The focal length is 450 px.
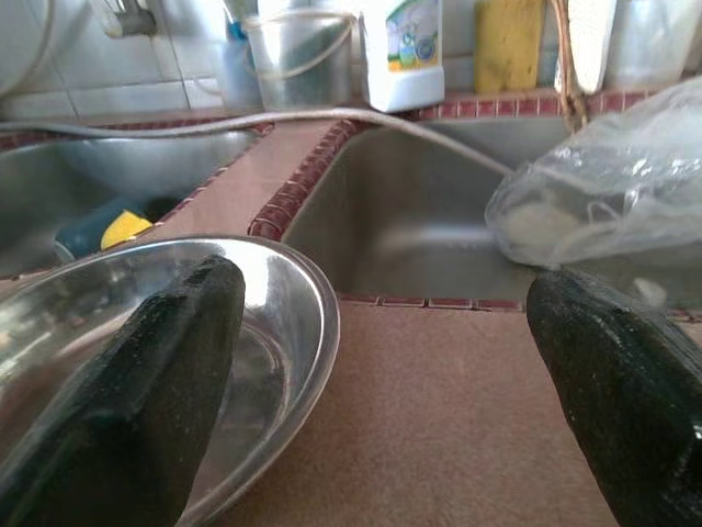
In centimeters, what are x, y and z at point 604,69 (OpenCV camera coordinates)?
(24.3, -17.7, 41.8)

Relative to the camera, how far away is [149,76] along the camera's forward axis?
0.589 metres

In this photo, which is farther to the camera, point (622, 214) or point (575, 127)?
point (575, 127)

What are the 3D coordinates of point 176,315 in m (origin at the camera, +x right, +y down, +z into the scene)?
(-0.028, 0.010, 0.072)

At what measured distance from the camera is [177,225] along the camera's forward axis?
27.7 centimetres

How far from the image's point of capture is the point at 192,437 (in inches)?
2.84

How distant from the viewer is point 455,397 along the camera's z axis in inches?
5.44

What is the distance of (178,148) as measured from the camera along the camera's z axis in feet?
1.738

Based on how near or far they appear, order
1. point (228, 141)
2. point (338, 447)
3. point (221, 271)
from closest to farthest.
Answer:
point (221, 271), point (338, 447), point (228, 141)

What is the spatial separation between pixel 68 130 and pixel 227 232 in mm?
444

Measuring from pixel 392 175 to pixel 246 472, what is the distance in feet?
1.333

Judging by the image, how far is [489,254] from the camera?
19.07 inches

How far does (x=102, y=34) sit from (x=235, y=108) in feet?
0.731

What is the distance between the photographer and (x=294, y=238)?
0.944 feet

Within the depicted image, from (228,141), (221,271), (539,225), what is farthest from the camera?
(228,141)

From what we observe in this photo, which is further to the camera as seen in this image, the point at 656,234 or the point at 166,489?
the point at 656,234

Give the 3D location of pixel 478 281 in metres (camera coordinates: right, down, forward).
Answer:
(0.134, 0.026, 0.456)

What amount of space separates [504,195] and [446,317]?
257mm

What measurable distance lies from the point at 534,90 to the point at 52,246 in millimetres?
640

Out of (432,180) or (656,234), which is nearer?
(656,234)

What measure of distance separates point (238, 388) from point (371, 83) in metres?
0.372

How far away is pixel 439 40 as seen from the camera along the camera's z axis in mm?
424

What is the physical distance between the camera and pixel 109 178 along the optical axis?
57.8 centimetres
